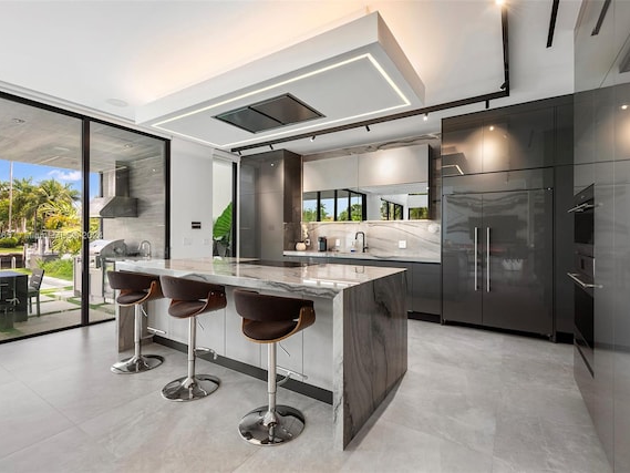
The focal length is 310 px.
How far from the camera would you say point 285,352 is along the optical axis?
2489 millimetres

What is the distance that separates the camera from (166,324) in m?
3.42

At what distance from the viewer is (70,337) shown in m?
3.73

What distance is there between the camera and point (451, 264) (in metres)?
4.17

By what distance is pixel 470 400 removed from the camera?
7.69 ft

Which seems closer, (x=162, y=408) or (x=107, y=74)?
(x=162, y=408)

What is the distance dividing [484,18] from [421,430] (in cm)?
291

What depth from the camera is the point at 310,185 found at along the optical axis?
5774mm

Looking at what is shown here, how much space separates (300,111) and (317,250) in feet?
11.4

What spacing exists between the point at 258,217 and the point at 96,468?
461 cm

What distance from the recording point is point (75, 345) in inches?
136

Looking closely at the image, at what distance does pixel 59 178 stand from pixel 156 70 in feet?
6.77

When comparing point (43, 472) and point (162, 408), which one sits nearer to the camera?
point (43, 472)

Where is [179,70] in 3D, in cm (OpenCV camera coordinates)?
(-136, -167, 315)

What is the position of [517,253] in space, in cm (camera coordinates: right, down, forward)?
(245, 20, 377)

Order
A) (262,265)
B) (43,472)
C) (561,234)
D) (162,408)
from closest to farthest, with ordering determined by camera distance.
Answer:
(43,472) → (162,408) → (262,265) → (561,234)

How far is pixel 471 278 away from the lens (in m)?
4.03

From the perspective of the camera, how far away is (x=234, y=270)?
252 cm

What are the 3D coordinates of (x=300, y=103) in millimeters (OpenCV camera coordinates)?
(-118, -1099, 2582)

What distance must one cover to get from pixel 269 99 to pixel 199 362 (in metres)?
2.50

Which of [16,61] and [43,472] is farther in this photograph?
[16,61]

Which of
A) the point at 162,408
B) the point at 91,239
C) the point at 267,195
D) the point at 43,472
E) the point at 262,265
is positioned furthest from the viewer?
the point at 267,195

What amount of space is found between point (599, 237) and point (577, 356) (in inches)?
47.3
